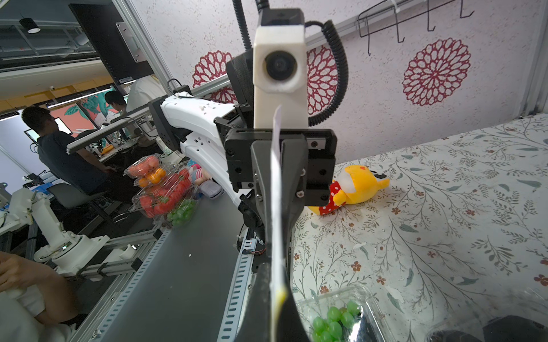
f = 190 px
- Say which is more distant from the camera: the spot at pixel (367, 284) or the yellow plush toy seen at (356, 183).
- The yellow plush toy seen at (356, 183).
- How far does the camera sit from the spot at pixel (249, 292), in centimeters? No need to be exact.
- 42 cm.
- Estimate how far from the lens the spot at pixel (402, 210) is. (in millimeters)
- 444 mm.
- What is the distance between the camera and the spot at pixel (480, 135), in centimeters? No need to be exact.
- 54 cm.
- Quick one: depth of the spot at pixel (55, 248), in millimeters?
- 697 mm.
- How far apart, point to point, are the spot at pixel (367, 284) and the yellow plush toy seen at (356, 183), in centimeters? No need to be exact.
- 20 cm.
